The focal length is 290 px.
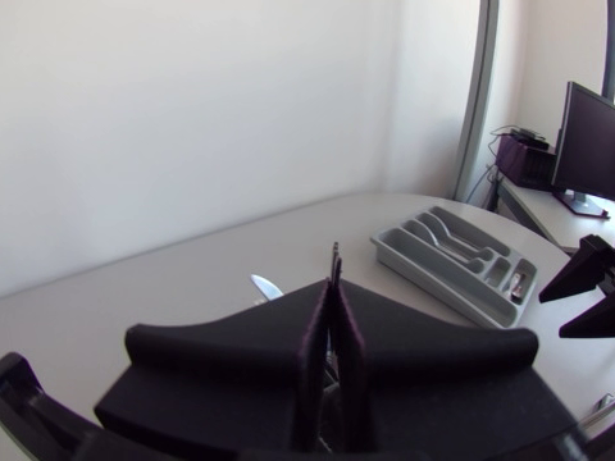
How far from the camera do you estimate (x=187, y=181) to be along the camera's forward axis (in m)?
0.621

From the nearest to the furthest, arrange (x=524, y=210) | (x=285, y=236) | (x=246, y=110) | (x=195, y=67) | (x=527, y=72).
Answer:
(x=195, y=67) → (x=246, y=110) → (x=285, y=236) → (x=524, y=210) → (x=527, y=72)

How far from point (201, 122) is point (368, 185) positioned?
2.005 ft

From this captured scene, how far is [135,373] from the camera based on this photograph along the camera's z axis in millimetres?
43

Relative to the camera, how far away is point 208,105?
56.4 centimetres

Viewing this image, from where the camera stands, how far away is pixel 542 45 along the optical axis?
1.188 m

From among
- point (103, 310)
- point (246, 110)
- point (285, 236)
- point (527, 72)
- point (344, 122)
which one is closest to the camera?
point (103, 310)

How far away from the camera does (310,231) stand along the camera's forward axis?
2.405 ft

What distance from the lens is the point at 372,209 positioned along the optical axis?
2.751 ft

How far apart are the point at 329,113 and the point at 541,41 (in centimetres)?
186.9

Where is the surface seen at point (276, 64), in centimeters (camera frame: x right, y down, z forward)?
(-8.0, -38.4, 59.7)

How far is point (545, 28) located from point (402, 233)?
2.018m

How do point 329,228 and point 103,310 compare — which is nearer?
point 103,310

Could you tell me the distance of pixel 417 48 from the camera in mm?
799

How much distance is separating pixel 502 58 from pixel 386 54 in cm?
109.2

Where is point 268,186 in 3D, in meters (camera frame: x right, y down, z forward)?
(-0.104, -0.116, 0.757)

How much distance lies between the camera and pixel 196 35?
1.523ft

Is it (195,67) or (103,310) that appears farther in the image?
(195,67)

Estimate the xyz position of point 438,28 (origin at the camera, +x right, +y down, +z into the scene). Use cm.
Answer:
(47.5, -74.4, 80.3)

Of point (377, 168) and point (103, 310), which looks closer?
point (103, 310)

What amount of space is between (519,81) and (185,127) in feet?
6.872

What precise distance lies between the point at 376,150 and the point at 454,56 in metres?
0.575

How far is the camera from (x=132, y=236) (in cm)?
59.5
